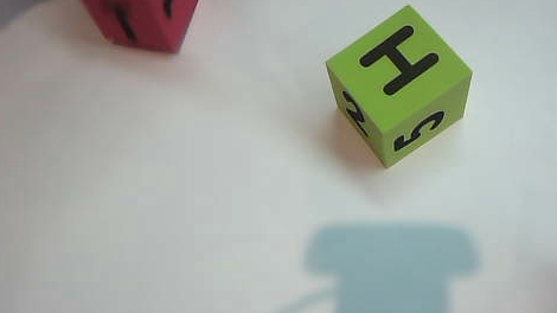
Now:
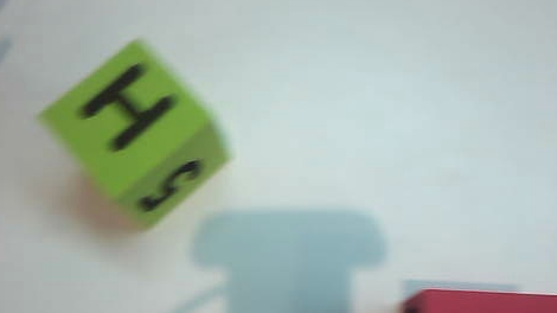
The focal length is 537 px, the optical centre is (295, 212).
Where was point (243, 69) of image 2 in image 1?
[483, 36]
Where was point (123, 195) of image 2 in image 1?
[389, 132]
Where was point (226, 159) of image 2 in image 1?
[461, 115]
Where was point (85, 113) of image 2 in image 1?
[364, 62]
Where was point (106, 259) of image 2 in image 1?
[349, 189]
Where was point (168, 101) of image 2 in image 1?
[433, 57]
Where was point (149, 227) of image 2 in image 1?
[388, 166]
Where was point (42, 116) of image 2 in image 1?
[328, 62]
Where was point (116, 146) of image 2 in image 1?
[388, 91]
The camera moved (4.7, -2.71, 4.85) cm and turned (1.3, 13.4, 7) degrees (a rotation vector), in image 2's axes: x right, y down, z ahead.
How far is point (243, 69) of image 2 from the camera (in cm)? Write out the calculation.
Match in image 1: (483, 36)
Lens distortion: small
With the camera's turn undone = (483, 36) rotated by (-1.3, -13.4, -7) degrees = (329, 44)
Shift in x = 329 − 243 = 86 px
Pixels from centre = 329 − 295 = 34 px
Depth = (focal length × move right − pixels from centre × move ahead) / shift = (537 × 4.7 − 34 × 4.85) / 86 = (2523.9 − 164.9) / 86 = 2359 / 86 = 27.4 cm
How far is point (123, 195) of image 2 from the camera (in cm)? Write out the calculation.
Match in image 1: (389, 132)
Lens distortion: small
With the camera's turn undone = (389, 132) rotated by (-1.3, -13.4, -7) degrees = (253, 142)
Shift in x = 253 − 123 = 130 px
Pixels from centre = 253 − 295 = -42 px
Depth = (focal length × move right − pixels from centre × move ahead) / shift = (537 × 4.7 − (-42) × 4.85) / 130 = (2523.9 − (-203.7)) / 130 = 2727.6 / 130 = 21.0 cm
